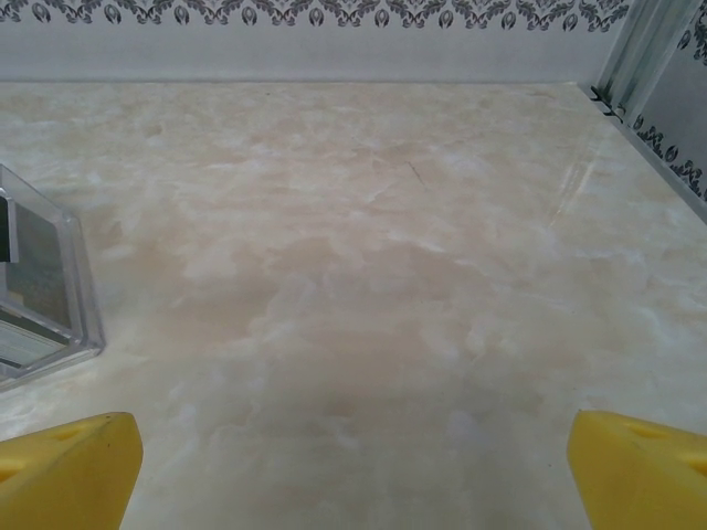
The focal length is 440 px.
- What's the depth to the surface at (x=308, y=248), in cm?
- Looking through the camera, the surface at (x=308, y=248) is about 25cm away.
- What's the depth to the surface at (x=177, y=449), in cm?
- Looking through the camera, the surface at (x=177, y=449) is about 17cm away.
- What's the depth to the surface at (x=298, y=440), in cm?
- Looking through the camera, the surface at (x=298, y=440) is about 17cm away.
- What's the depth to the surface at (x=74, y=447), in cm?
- Looking through the camera, the surface at (x=74, y=447) is about 7cm away.
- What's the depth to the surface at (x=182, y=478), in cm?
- Looking through the camera, the surface at (x=182, y=478) is about 16cm away.
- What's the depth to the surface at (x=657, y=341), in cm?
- Looking through the camera, the surface at (x=657, y=341) is about 21cm away.
